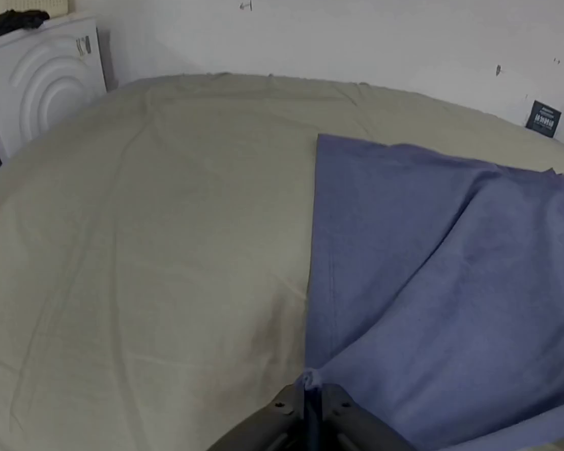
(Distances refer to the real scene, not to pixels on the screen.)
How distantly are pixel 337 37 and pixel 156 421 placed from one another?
1.161 metres

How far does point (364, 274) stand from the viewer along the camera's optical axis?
0.250 metres

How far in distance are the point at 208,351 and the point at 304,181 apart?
24.3 centimetres

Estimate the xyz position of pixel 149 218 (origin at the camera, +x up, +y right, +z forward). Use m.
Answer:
(0.011, -0.153, 0.314)

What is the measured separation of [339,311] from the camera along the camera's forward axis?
22.1 cm

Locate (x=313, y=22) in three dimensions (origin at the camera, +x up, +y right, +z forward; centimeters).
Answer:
(75.1, 9.2, 90.0)

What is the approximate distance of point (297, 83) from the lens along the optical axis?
0.817 meters

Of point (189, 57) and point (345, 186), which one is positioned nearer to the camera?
point (345, 186)

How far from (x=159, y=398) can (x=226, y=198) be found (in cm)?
23.2

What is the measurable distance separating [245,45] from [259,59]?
7.8cm

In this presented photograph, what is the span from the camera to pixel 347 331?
0.208 m

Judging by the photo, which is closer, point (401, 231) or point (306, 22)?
point (401, 231)

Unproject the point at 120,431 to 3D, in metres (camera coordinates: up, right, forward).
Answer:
(-0.134, -0.115, 0.143)

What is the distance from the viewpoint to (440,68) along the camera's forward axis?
0.906 meters

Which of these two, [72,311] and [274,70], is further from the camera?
[274,70]

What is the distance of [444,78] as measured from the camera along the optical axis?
92.5 centimetres

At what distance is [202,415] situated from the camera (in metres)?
0.159

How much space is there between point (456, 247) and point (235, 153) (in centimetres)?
32.7

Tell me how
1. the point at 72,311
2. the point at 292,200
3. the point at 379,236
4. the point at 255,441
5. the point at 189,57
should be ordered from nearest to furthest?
the point at 255,441 → the point at 72,311 → the point at 379,236 → the point at 292,200 → the point at 189,57

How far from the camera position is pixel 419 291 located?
22.0 cm

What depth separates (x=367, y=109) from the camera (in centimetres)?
65.1

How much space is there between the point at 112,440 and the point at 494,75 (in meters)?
1.414

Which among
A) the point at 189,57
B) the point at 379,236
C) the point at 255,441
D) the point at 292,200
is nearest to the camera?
the point at 255,441
